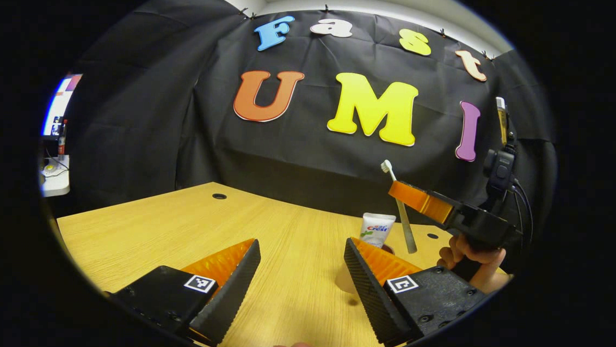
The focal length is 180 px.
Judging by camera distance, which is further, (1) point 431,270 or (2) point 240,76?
(2) point 240,76

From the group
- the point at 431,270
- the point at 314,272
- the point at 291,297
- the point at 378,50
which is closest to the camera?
the point at 431,270

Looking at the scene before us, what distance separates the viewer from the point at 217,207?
0.449 meters

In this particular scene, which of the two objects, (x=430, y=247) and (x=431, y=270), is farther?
(x=430, y=247)

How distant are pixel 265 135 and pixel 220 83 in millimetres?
374

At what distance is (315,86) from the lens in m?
0.633

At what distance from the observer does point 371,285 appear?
0.247 ft

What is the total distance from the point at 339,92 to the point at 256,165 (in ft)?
1.541

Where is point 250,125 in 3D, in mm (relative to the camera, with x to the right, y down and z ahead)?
(-238, -226, 663)

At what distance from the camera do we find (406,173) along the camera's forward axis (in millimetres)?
609

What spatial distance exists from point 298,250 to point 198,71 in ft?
3.003

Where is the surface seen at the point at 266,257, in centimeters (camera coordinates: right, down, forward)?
(-7.6, 17.6, 28.0)

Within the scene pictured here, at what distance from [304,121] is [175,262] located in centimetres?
63.8

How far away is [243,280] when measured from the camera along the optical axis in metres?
0.091

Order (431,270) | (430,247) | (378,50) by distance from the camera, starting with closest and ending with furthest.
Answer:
(431,270) → (430,247) → (378,50)

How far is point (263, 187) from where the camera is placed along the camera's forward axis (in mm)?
682

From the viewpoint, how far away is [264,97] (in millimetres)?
656

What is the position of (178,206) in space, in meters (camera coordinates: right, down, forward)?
(-0.353, 0.103, 0.371)

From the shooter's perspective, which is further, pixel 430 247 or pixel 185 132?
pixel 185 132

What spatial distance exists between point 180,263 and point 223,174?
554 mm

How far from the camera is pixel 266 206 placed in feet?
1.889

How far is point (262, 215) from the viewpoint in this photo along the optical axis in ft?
1.588

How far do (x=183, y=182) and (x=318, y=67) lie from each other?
0.856 meters
